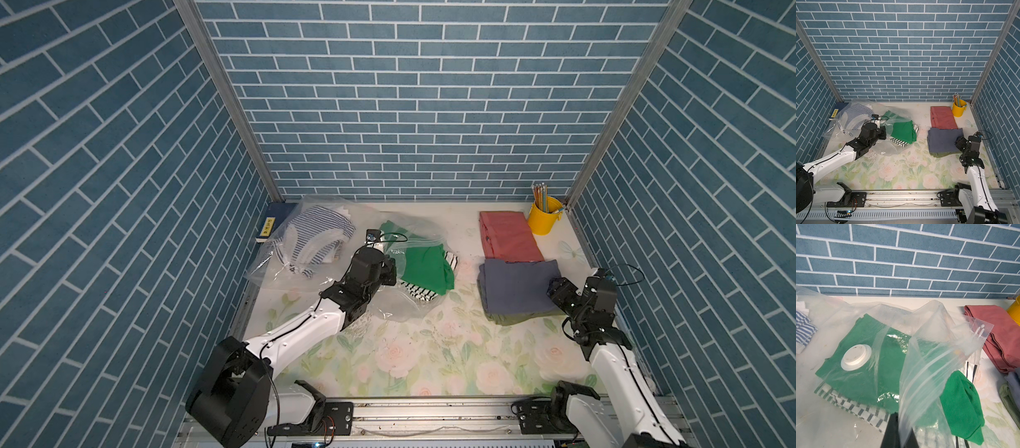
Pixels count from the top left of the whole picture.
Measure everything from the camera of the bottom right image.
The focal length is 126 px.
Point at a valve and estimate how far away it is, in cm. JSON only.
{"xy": [856, 356], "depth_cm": 24.0}
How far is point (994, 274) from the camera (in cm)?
50.5
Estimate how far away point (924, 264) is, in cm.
41.8
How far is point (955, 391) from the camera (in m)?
0.23
